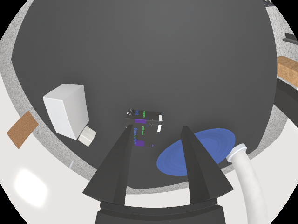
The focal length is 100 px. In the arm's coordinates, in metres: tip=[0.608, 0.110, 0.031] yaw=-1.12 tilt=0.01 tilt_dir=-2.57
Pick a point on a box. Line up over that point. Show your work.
Box: at (144, 126)
Going straight down, the gripper lands at: (156, 106)
Offset right in the image: about -0.018 m
Offset up in the image: about -0.023 m
Image right, in the arm's axes = (cos(yaw), sin(yaw)) = (cos(-1.12), sin(-1.12)) = (0.436, -0.900)
Image up, in the arm's axes = (-sin(yaw), cos(yaw)) = (0.900, 0.436)
Move = offset right * image right + offset up * image up = -0.018 * (0.436, -0.900) + (-0.023) * (0.900, 0.436) = (-0.029, 0.006) m
Target = tip + move = (0.608, 0.110) + (-0.029, 0.006) = (0.579, 0.116) m
Length of the move = sqrt((-0.029)^2 + 0.006^2) = 0.030 m
Already lined up (within 0.02 m)? 0.030 >= 0.02, so no
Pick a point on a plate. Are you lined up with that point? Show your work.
Plate: at (210, 140)
Going straight down, the gripper lands at: (156, 106)
Offset right in the image: about 0.142 m
Offset up in the image: about -0.089 m
Image right, in the arm's axes = (cos(yaw), sin(yaw)) = (cos(-1.12), sin(-1.12)) = (0.436, -0.900)
Image up, in the arm's axes = (-sin(yaw), cos(yaw)) = (0.900, 0.436)
Move = offset right * image right + offset up * image up = 0.142 * (0.436, -0.900) + (-0.089) * (0.900, 0.436) = (-0.018, -0.167) m
Target = tip + move = (0.608, 0.110) + (-0.018, -0.167) = (0.590, -0.057) m
Length of the move = sqrt((-0.018)^2 + (-0.167)^2) = 0.168 m
Lined up (within 0.02 m)? 0.168 >= 0.02, so no
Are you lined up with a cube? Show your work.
Cube: at (87, 136)
Going straight down, the gripper lands at: (156, 106)
Offset right in the image: about -0.146 m
Offset up in the image: about -0.064 m
Image right, in the arm's axes = (cos(yaw), sin(yaw)) = (cos(-1.12), sin(-1.12)) = (0.436, -0.900)
Image up, in the arm's axes = (-sin(yaw), cos(yaw)) = (0.900, 0.436)
Move = offset right * image right + offset up * image up = -0.146 * (0.436, -0.900) + (-0.064) * (0.900, 0.436) = (-0.121, 0.103) m
Target = tip + move = (0.608, 0.110) + (-0.121, 0.103) = (0.487, 0.213) m
Length of the move = sqrt((-0.121)^2 + 0.103^2) = 0.159 m
Lined up (within 0.02 m)? 0.159 >= 0.02, so no
